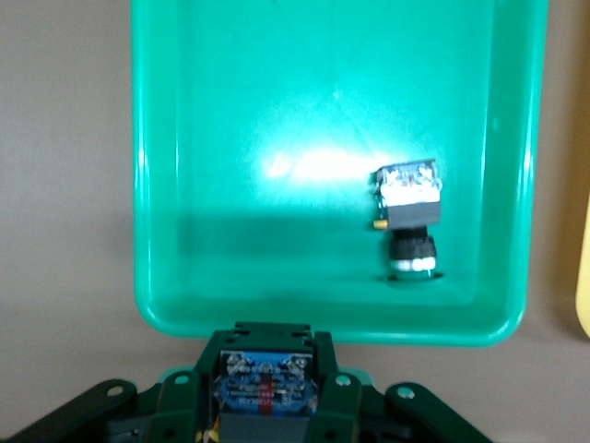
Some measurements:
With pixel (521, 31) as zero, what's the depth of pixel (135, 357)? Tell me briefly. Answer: Roughly 4.7 centimeters farther from the camera.
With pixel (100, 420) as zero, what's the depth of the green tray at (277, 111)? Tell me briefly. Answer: Roughly 14.5 centimeters farther from the camera.
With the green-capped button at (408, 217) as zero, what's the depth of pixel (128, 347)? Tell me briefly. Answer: Roughly 4.6 centimeters farther from the camera.
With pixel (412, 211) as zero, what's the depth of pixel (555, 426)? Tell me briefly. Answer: Roughly 3.7 centimeters farther from the camera.
